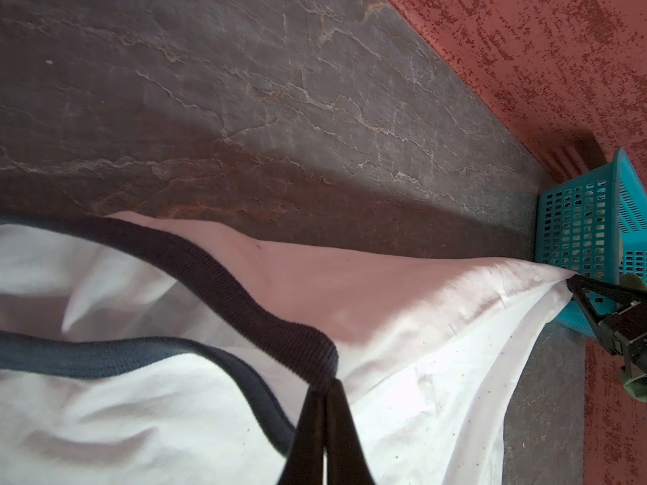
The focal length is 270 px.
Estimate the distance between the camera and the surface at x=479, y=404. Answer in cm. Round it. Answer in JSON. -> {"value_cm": 31}
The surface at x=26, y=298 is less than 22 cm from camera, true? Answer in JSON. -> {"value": true}
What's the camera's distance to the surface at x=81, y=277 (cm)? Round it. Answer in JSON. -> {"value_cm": 13}
